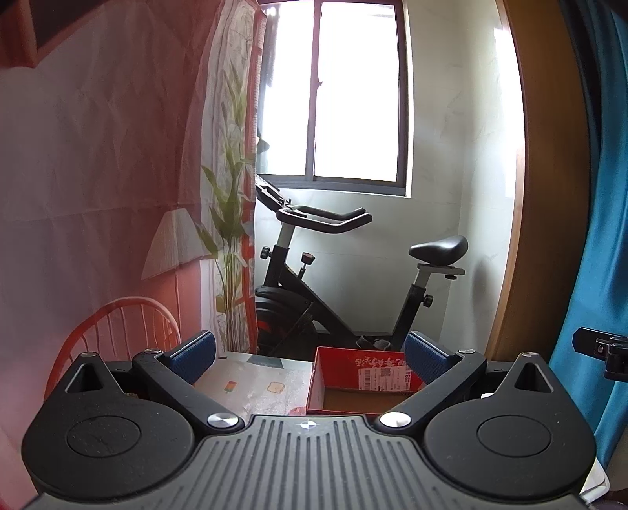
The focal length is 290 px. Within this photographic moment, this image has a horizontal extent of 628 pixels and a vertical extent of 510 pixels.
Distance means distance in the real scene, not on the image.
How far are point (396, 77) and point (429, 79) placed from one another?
0.23 meters

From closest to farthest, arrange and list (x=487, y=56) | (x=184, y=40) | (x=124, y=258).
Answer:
(x=124, y=258) → (x=184, y=40) → (x=487, y=56)

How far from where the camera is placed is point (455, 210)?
128.6 cm

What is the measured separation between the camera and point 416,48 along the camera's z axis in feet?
3.68

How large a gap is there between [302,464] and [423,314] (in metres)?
1.52

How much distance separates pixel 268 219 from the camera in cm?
142.5

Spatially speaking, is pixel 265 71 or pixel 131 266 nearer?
pixel 131 266

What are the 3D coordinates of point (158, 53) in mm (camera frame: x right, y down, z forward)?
(-268, -375, 366)

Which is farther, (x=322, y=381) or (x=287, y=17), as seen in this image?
(x=287, y=17)

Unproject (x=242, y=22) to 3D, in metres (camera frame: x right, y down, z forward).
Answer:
(-0.209, -0.755, 0.666)

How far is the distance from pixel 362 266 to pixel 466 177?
0.68 metres

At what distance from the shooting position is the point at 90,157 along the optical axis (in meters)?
0.29

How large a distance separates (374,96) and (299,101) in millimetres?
410

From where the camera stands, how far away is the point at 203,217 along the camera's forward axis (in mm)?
661

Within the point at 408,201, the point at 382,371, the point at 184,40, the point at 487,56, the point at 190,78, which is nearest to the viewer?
the point at 184,40

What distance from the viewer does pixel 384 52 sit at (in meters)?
1.29

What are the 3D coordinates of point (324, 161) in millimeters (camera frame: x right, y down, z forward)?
(75, -543, 1486)

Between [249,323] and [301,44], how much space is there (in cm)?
153.8

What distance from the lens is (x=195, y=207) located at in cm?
61.1

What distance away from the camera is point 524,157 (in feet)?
2.17

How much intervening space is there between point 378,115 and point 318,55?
485 millimetres

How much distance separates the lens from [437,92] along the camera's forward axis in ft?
3.82

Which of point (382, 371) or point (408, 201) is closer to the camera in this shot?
point (382, 371)
